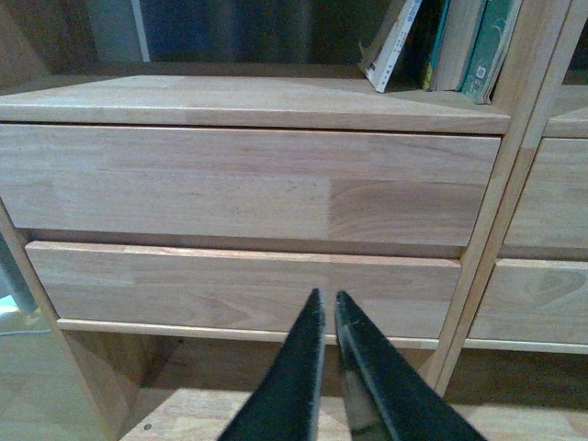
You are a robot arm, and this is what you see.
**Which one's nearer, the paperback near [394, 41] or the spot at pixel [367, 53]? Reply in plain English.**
Closer: the paperback near [394, 41]

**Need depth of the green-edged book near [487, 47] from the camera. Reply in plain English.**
The depth is 381 mm.

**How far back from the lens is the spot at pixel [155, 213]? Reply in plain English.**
The camera is 432 mm from the spot at pixel [155, 213].

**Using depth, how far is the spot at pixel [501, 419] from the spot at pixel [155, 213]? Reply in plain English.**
I'd say 798 mm.

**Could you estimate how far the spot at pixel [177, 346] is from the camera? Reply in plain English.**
926 mm, roughly.

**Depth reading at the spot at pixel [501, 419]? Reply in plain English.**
I'd estimate 758 mm.

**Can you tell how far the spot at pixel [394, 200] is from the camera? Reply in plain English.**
The spot at pixel [394, 200] sits about 402 mm away.

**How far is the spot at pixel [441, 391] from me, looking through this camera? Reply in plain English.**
Looks like 588 mm.

